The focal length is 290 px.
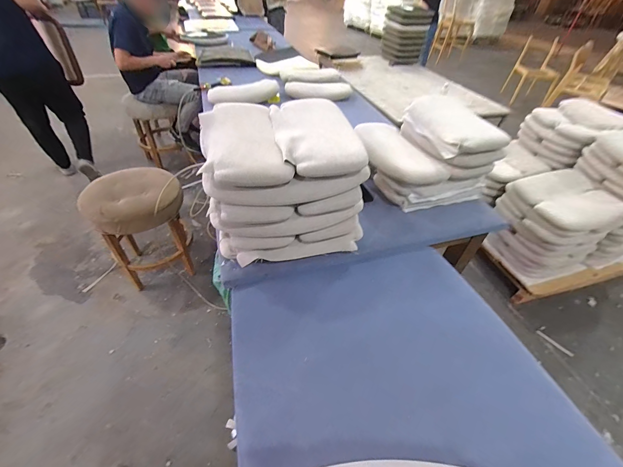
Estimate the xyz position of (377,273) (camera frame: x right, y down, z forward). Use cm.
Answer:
(20.7, 12.5, 90.0)

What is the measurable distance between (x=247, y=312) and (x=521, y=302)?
1.746 m

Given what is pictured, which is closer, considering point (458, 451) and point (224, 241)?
point (458, 451)

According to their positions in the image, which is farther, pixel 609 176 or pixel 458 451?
pixel 609 176

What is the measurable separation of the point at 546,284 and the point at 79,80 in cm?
339.0

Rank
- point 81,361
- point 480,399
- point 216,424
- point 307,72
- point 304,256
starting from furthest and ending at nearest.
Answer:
point 307,72
point 81,361
point 216,424
point 304,256
point 480,399

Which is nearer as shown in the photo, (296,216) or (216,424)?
(296,216)

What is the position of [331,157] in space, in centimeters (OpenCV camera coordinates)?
(5.0, -18.5, 69.8)

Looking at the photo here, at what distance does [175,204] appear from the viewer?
149.0cm

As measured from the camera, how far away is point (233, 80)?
2419 millimetres

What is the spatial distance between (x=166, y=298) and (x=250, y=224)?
1.279 meters

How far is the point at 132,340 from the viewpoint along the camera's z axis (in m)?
1.520

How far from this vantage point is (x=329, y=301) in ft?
2.782

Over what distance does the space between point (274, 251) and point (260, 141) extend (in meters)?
0.314

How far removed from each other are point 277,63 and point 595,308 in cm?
282.4

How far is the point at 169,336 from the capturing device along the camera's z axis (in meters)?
1.561

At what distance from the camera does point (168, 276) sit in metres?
1.758

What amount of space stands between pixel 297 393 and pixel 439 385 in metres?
0.353

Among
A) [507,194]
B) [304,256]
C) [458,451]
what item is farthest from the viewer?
[507,194]

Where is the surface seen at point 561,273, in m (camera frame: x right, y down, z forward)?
(1.551, 0.250, 1.769)

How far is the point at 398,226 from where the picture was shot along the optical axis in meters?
1.072

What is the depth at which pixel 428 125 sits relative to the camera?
1109 millimetres

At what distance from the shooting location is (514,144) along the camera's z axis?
2.188 meters
